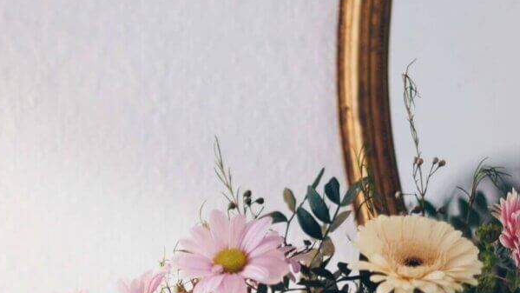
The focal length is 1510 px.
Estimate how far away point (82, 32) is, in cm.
142.4
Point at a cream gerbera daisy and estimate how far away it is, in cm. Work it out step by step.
Pixel: (416, 256)
Edges: (357, 245), (480, 269)
Size in the image = √((480 − 357)² + (269 − 245)²) = 125 px
Actual size ≈ 8.3 cm
Depth = focal length × actual size ÷ size in the image = 1510 × 8.3 ÷ 125 = 100.3 cm
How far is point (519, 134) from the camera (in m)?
1.296
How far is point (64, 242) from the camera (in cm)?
141.0
